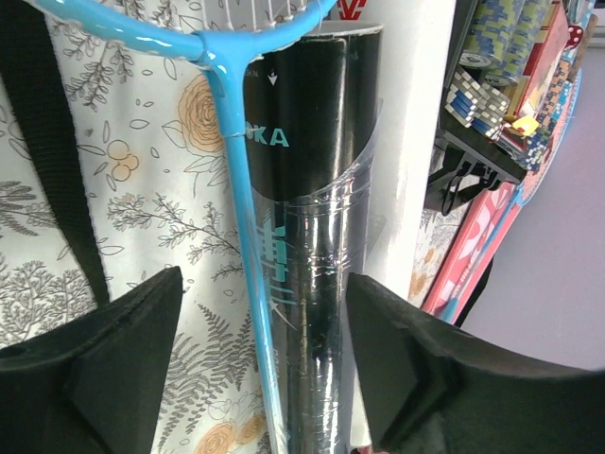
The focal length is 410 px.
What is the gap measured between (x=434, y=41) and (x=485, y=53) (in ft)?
0.274

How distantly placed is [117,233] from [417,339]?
143 millimetres

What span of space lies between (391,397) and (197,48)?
10.0cm

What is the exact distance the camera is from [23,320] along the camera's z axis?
156 mm

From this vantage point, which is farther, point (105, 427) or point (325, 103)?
point (325, 103)

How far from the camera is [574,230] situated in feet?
2.470

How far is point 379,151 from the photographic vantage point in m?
0.233

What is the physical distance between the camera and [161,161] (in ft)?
0.601

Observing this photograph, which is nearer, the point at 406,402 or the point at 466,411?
the point at 466,411

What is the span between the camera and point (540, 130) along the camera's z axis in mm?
451

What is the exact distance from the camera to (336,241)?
0.206 m

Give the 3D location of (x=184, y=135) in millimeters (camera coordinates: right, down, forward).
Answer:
(-56, -43, 189)

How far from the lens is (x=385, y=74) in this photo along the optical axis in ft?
0.701

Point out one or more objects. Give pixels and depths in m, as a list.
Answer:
- black tube [323, 236]: 0.201 m

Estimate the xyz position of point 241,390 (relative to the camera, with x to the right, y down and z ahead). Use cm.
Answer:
(-4.5, 12.0, 29.5)

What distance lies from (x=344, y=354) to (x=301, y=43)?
0.182 meters

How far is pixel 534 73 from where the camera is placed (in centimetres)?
33.7

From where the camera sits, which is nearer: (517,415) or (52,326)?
(517,415)
